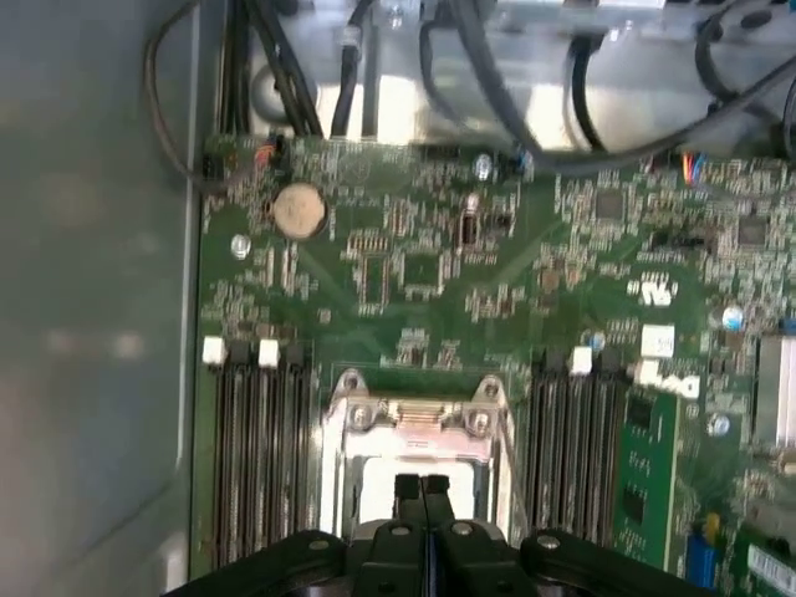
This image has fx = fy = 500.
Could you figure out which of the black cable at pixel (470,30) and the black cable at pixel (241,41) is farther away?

The black cable at pixel (241,41)

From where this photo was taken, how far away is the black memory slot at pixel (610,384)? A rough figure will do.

0.19 m

